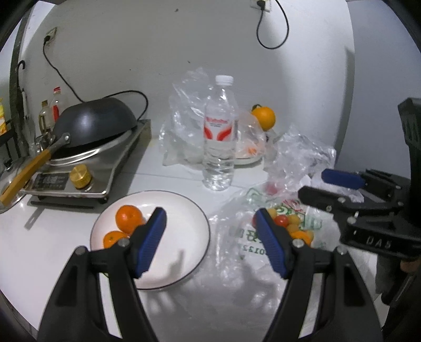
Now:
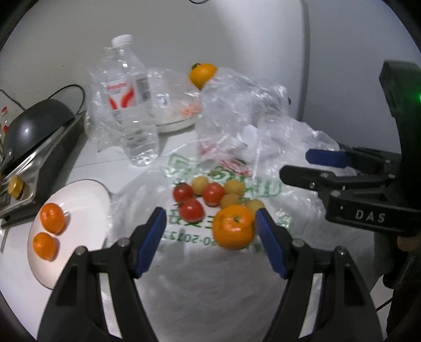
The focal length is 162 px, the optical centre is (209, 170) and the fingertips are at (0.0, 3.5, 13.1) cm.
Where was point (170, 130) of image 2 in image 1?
[238, 163]
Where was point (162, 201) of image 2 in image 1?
[242, 224]
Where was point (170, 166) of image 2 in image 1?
[248, 197]
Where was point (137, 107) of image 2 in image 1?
[229, 143]
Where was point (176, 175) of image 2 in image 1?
[253, 205]
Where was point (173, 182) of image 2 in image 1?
[251, 210]
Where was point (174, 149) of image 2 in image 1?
[254, 184]
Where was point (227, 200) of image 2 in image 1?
[291, 228]
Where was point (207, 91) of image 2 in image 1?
[282, 143]
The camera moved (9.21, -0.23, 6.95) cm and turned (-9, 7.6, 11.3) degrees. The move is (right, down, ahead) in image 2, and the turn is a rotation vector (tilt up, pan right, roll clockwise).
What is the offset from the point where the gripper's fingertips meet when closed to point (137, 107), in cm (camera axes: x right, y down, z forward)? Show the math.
In image 1: (229, 143)
Lens distortion: too large to triangulate
Estimated depth ≈ 21.1 cm
Right of the camera ≈ -10.7 cm
Down from the camera ≈ -9.3 cm
Offset = (right, down, depth) - fingertips = (-10.7, -9.3, 21.1) - (0.0, 3.5, 13.1) = (-10.7, -12.8, 8.0) cm
Between the fingers? no
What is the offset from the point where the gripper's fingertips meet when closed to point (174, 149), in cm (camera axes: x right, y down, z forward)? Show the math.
In image 1: (254, 184)
Lens distortion: small
Corrected for the turn = (254, 184) rotated by (9, -7.6, -11.3) degrees = (231, 152)
Shift in x = 231 - 174 = 57 px
Pixels from centre = 231 - 209 = 22 px
Depth = (focal length × move right - pixels from centre × move ahead) / shift = (162 × 9.21 - 22 × 6.95) / 57 = (1492.02 - 152.9) / 57 = 1339.12 / 57 = 23.5 cm
Right of the camera = (x - centre x) × depth / focal length = (174 - 209) × 23.5 / 162 = -5.1 cm
Down from the camera = (y - centre y) × depth / focal length = (149 - 170) × 23.5 / 162 = -3.0 cm
Offset = (right, down, depth) - fingertips = (-5.1, -3.0, 23.5) - (0.0, 3.5, 13.1) = (-5.1, -6.5, 10.4) cm
Between the fingers? no
